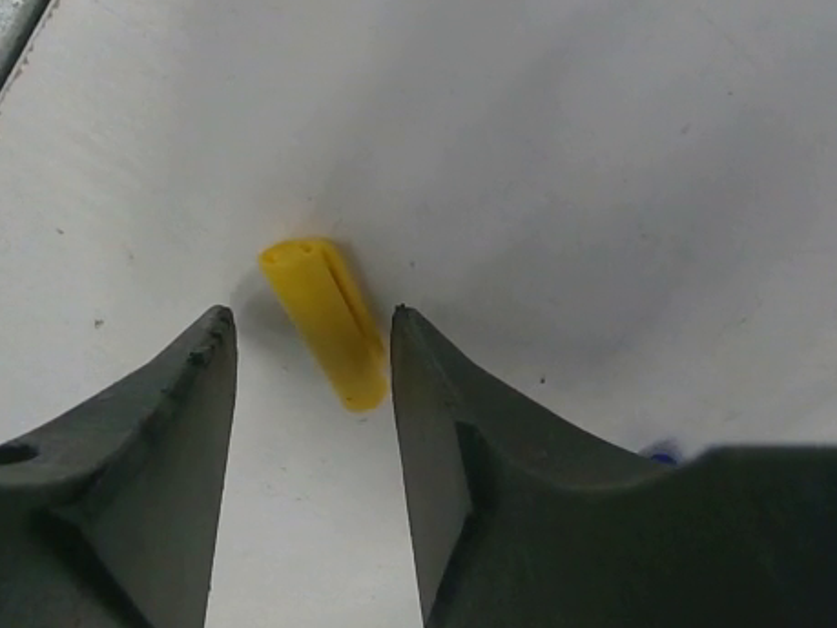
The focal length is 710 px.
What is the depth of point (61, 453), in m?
0.073
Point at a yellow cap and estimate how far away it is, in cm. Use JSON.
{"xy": [307, 271], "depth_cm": 13.9}
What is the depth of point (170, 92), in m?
0.133
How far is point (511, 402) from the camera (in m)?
0.093
